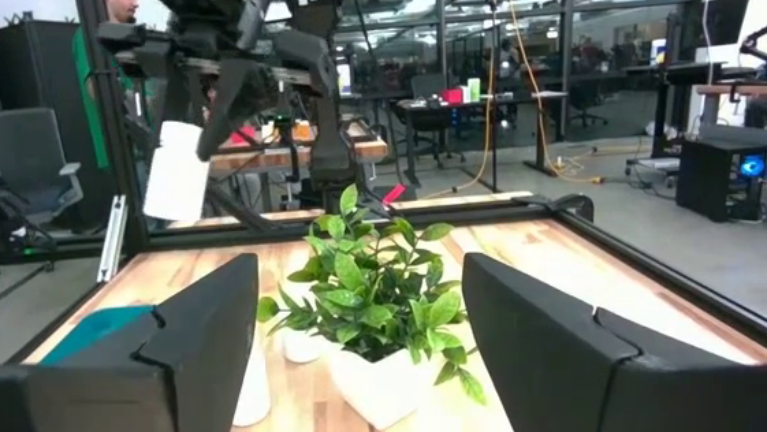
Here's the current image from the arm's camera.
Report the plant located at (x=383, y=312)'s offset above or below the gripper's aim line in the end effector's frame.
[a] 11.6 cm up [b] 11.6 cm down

b

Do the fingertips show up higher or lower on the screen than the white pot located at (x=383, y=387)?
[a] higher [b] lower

a

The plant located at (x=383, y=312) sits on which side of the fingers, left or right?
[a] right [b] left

a

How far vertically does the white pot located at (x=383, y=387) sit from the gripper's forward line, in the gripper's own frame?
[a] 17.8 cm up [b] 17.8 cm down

b

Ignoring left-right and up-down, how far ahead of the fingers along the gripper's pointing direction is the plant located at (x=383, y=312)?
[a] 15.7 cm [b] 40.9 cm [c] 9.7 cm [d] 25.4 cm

a

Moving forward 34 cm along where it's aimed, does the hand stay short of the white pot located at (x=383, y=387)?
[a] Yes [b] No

b

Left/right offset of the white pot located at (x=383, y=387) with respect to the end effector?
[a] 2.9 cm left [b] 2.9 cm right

b

